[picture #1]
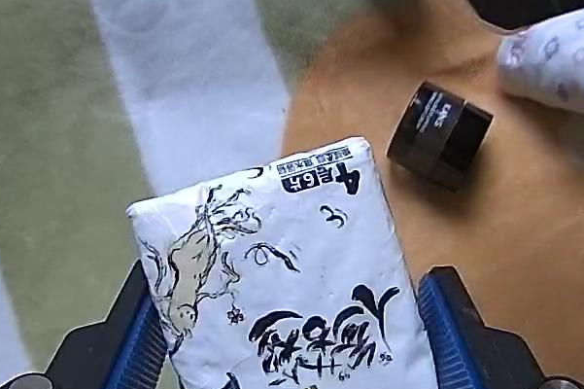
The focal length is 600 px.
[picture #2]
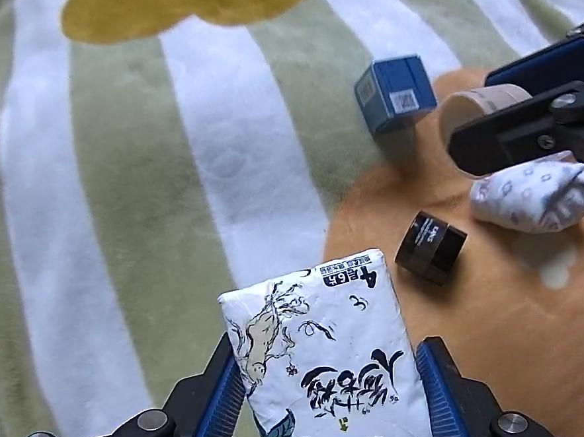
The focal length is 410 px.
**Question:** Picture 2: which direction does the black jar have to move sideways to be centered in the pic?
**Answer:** Left.

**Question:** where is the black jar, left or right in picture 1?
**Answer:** Right.

